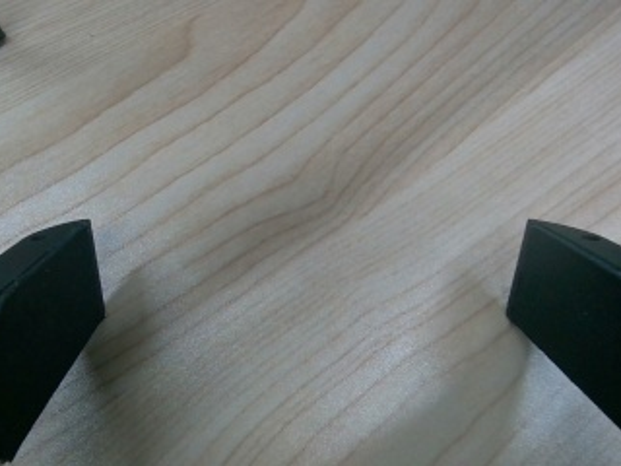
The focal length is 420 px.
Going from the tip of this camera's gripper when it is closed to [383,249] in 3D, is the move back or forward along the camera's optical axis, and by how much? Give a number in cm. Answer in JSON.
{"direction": "forward", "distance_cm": 2.3}

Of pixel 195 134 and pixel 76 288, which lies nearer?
pixel 76 288

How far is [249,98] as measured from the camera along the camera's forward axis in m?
0.157

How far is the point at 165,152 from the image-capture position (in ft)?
0.470

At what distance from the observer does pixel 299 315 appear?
125mm

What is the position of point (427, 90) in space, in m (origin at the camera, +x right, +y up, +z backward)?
(0.045, 0.055, -0.168)

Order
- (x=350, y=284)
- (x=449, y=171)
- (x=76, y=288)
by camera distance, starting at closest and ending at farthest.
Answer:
(x=76, y=288) < (x=350, y=284) < (x=449, y=171)

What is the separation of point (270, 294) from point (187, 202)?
41 mm

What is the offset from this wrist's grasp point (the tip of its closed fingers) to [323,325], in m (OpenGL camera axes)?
(0.005, -0.019, -0.010)

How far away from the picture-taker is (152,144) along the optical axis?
144 millimetres

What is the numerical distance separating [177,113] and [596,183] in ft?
0.495

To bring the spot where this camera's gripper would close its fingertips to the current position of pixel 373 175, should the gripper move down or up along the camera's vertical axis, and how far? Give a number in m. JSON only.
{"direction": "up", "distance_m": 0.027}

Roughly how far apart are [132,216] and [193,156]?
30mm

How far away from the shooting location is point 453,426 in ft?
0.383

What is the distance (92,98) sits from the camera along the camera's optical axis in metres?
0.150

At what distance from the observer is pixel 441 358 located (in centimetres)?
12.4

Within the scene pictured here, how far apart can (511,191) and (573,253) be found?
0.072 metres

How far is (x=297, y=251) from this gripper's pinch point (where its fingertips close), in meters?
0.020

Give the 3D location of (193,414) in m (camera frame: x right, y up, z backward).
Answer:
(-0.032, -0.049, -0.110)

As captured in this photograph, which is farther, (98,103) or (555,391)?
(98,103)

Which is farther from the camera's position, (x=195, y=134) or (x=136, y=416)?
(x=195, y=134)

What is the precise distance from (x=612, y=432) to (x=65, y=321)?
0.414 ft

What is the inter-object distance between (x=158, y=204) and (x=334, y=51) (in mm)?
95

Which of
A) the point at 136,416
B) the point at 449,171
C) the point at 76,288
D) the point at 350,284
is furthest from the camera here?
the point at 449,171

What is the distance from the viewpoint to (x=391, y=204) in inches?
5.67

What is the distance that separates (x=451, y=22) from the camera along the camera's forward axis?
18.6cm

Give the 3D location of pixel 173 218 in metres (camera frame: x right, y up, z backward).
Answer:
(-0.045, 0.005, -0.133)
